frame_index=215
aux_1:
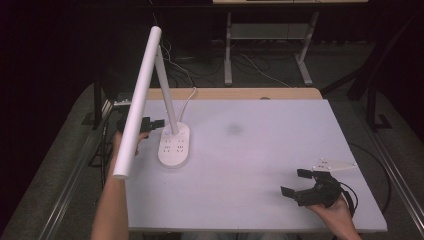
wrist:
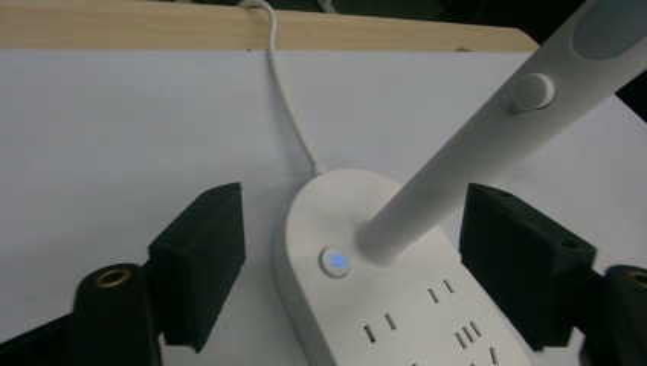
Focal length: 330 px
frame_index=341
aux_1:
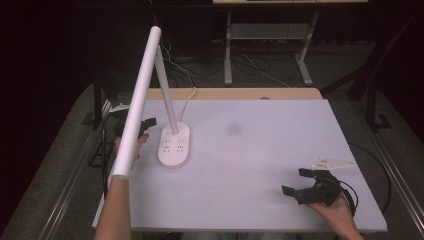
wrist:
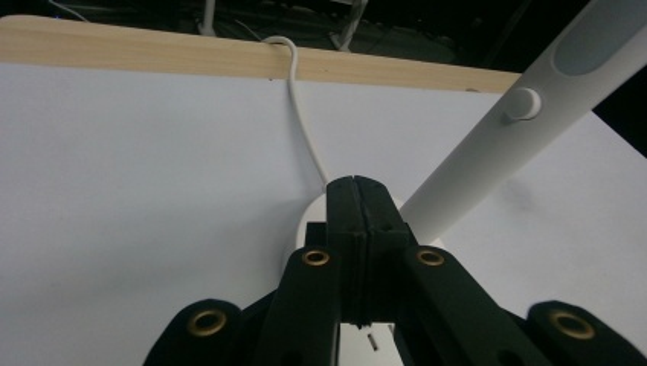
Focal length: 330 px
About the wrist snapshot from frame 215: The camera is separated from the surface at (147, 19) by 11.0in.
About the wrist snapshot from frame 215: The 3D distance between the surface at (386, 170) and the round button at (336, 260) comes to 4.6in.
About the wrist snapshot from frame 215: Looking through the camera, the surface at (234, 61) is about 10.3in away.
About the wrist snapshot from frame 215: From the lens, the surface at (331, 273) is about 6.2in away.
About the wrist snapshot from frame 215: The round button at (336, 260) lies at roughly 6.3in from the camera.
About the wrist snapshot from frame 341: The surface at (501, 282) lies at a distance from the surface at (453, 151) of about 6.9in.
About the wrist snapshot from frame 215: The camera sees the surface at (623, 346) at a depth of 2.1in.
